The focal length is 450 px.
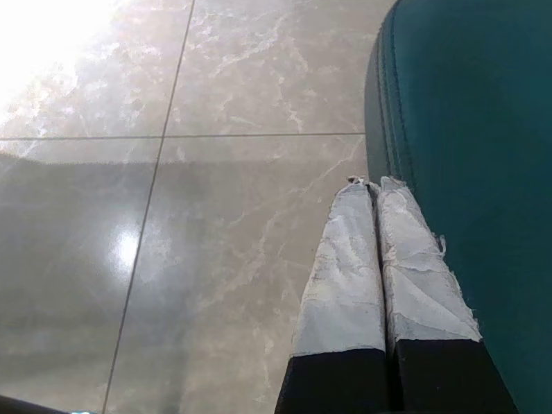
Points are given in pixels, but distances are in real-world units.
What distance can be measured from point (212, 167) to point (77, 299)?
357 mm

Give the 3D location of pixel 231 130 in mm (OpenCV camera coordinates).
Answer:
(-96, -171, 1031)

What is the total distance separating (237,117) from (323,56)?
0.289 meters

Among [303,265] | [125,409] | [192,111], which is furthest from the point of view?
[192,111]

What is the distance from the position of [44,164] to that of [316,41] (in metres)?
0.701

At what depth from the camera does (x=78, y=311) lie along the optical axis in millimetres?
820

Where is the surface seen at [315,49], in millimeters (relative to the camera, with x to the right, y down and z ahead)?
(105, -404, 1164)

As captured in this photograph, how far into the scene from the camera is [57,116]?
3.549ft

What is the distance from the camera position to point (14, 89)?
1.141 metres

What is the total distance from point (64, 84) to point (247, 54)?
0.438m

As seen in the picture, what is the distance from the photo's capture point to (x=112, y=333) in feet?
2.606

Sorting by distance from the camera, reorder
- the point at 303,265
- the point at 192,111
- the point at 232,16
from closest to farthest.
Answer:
the point at 303,265 < the point at 192,111 < the point at 232,16

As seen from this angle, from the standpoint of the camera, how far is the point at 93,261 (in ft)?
2.863

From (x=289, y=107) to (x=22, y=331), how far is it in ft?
2.238

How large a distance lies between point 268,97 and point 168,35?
0.349m

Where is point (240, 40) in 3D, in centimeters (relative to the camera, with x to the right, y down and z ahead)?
(-8.8, -43.1, 120.0)

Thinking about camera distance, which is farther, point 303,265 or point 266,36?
point 266,36

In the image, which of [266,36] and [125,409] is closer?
[125,409]

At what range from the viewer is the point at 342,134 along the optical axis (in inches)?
39.52

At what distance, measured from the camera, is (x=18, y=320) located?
0.820m

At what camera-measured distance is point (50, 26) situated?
126.6 centimetres

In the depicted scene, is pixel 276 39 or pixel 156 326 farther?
pixel 276 39

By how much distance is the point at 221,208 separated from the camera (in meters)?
0.917
